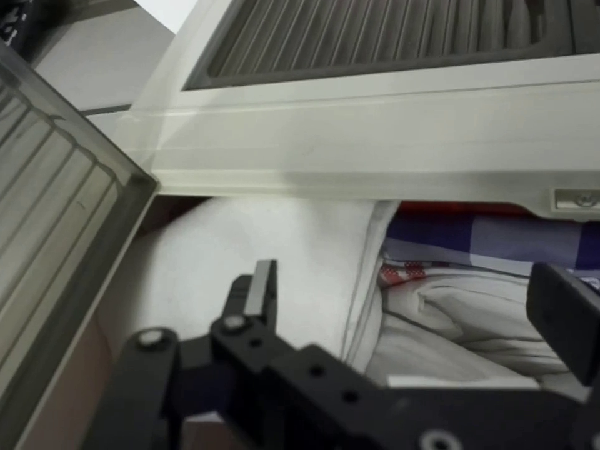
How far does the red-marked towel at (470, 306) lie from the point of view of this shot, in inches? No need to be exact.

10 inches

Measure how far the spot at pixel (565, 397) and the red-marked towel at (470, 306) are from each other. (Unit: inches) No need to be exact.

6 inches

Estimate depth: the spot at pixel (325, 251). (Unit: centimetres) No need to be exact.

21 centimetres

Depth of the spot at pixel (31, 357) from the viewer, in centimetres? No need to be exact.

19 centimetres

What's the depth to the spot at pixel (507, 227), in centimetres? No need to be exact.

20 centimetres

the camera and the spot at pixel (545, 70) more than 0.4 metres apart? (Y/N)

N

